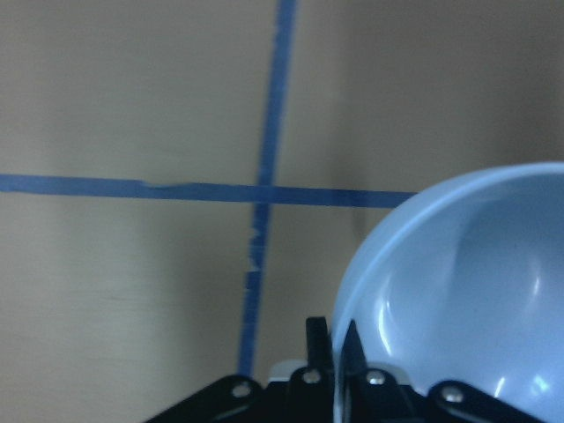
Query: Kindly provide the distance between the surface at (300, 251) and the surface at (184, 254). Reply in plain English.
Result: Straight-line distance, the surface at (300, 251) to the surface at (184, 254): 6.8 cm.
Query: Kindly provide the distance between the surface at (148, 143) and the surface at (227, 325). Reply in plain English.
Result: Straight-line distance, the surface at (148, 143) to the surface at (227, 325): 11.9 cm.
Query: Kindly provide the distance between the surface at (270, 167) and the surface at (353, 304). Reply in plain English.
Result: Straight-line distance, the surface at (270, 167) to the surface at (353, 304): 9.9 cm.
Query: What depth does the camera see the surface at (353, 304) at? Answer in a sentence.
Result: The scene depth at the surface at (353, 304) is 16.4 cm.
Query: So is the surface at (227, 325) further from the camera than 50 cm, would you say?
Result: No.
